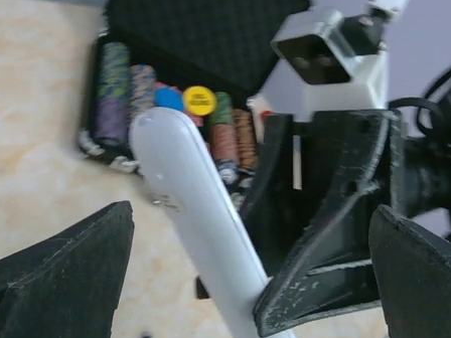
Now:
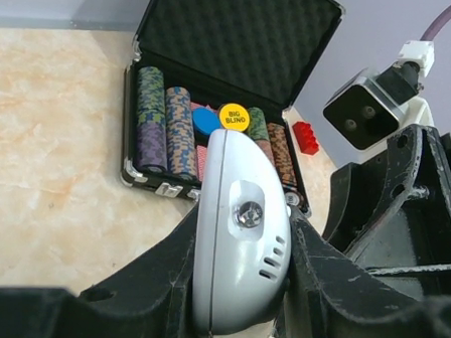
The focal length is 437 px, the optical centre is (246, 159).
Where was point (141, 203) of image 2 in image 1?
[95, 175]
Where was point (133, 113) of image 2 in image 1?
[93, 86]
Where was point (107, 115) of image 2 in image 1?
[67, 87]
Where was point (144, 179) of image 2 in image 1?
[99, 151]
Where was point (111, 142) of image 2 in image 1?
[69, 113]
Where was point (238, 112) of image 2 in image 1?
[203, 95]
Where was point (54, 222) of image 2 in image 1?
[1, 187]
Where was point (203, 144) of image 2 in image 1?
hidden
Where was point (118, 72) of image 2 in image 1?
[83, 46]
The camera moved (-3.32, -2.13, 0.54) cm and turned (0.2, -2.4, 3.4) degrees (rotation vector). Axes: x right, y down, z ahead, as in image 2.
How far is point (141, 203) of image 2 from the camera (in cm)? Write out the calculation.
Match in image 1: (95, 175)
Lens distortion: small
Without the rotation = (95, 175) rotated by (-0.2, 2.4, -3.4) degrees = (116, 185)
Parallax in x = 116 - 141 = -25 px
Pixels from centre = 116 - 246 = -130 px
Depth = (focal length * move right - pixels from centre * move ahead) / parallax = (437 * (-3.32) - (-130) * 0.54) / (-25) = (-1450.84 - (-70.2)) / (-25) = -1380.64 / (-25) = 55.2 cm
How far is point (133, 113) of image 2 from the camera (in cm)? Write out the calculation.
Match in image 1: (93, 86)
Lens distortion: small
Without the rotation = (93, 86) rotated by (-0.2, 2.4, -3.4) degrees = (109, 97)
Parallax in x = 109 - 133 = -24 px
Pixels from centre = 109 - 246 = -137 px
Depth = (focal length * move right - pixels from centre * move ahead) / parallax = (437 * (-3.32) - (-137) * 0.54) / (-24) = (-1450.84 - (-73.98)) / (-24) = -1376.86 / (-24) = 57.4 cm
